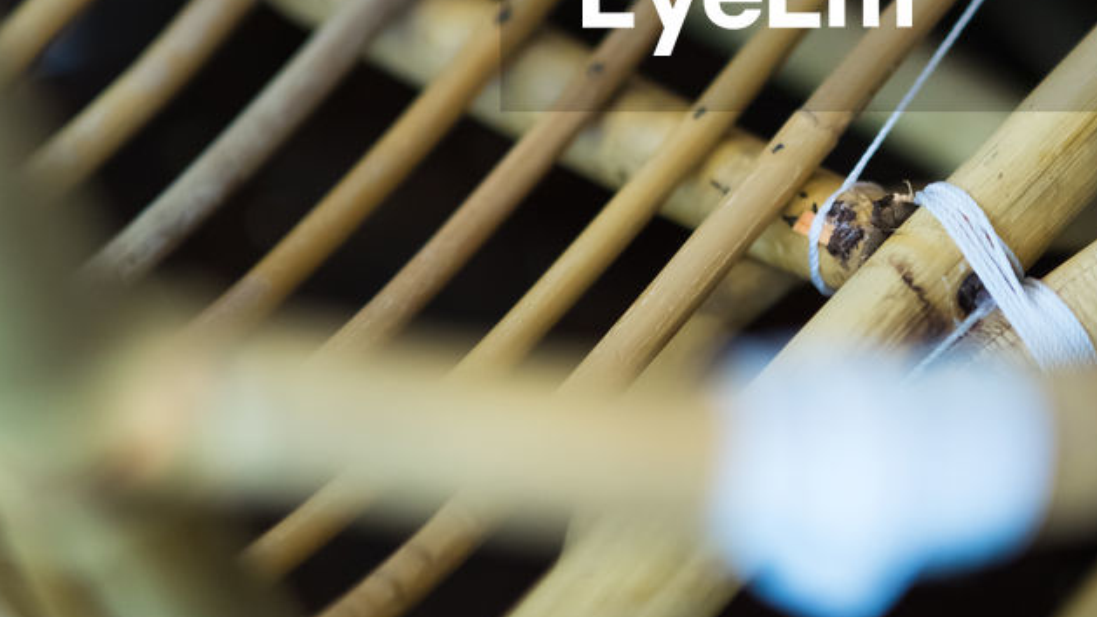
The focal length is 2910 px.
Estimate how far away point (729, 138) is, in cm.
47.7
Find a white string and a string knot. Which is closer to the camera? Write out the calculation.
White string: pixel (918, 84), depth ≈ 47.4 cm
String knot: pixel (1007, 284), depth ≈ 41.3 cm
Compare the depths: 41.3 < 47.4
Closer: string knot
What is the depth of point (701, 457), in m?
0.298
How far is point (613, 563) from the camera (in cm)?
39.2
